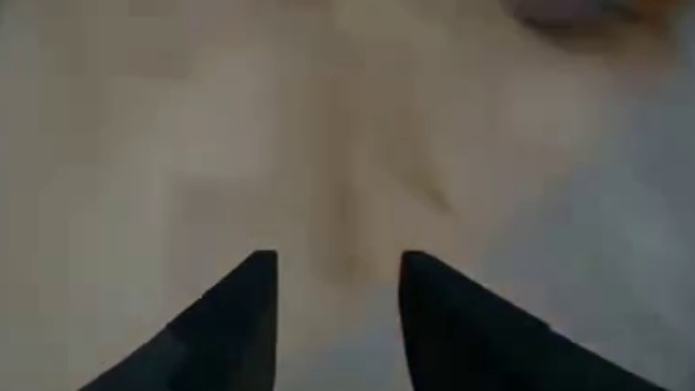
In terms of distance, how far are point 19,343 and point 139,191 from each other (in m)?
0.081

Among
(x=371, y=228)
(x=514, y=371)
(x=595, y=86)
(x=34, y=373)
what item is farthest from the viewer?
(x=595, y=86)

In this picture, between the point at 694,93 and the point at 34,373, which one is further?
the point at 694,93

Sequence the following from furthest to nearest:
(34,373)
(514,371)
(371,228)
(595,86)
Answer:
(595,86)
(371,228)
(34,373)
(514,371)

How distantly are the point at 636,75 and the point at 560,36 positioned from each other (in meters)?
0.049

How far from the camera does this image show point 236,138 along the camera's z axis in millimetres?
291

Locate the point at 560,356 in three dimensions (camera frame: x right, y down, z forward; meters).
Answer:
(0.024, 0.018, 0.071)

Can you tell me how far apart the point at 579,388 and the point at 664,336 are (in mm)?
229

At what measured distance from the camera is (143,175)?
26.9 centimetres

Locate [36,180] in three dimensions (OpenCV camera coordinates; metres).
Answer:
(-0.140, -0.007, 0.257)

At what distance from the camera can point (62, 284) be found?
0.229 meters

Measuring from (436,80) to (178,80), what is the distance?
14.1 cm

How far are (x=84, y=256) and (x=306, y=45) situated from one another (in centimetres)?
17.4

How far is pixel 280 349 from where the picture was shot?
230mm

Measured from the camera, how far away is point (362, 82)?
33.0 centimetres

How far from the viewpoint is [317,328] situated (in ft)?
0.781

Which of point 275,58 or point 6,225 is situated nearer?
point 6,225

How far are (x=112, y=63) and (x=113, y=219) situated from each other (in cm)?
10.2

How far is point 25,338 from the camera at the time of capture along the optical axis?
0.214m

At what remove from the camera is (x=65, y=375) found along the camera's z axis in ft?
0.685

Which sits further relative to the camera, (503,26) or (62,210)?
(503,26)

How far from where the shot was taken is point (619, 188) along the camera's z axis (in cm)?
31.1

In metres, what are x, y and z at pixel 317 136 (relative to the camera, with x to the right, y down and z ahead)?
(-0.016, -0.030, 0.301)
